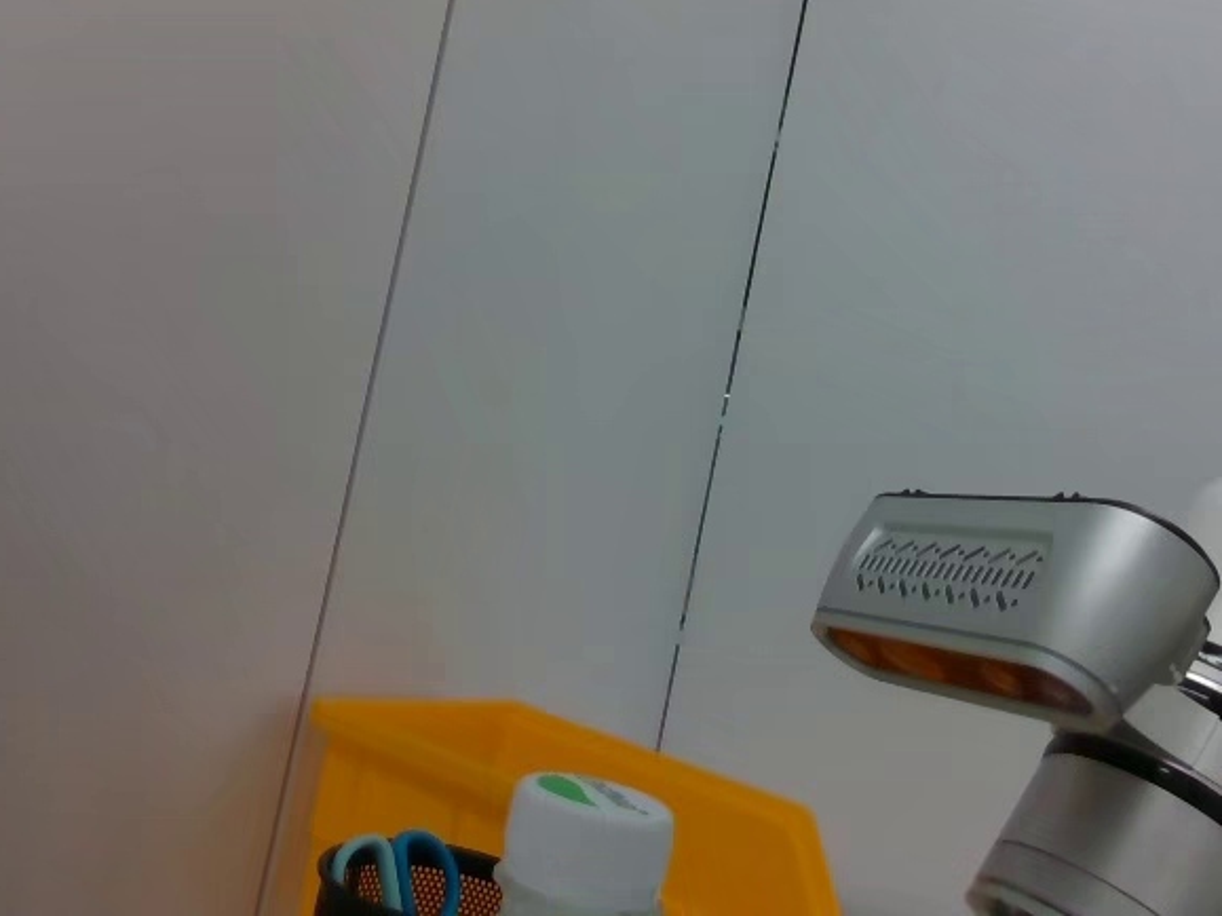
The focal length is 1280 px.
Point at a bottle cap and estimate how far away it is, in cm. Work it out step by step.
Position in the image: (587, 832)
Opposite edges: (505, 844), (672, 844)
Size in the image = 672 - 505 = 167 px
True size ≈ 3.1 cm
Depth = focal length * true size / size in the image = 1280 * 3.1 / 167 = 23.8 cm
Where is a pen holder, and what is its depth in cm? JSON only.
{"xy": [473, 881], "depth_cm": 45.9}
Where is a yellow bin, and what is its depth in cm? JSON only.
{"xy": [722, 834], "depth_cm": 59.4}
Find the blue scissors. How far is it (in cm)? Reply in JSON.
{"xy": [402, 872], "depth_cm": 44.1}
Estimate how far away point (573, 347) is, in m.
0.783
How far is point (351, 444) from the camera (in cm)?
62.3
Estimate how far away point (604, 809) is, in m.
0.239
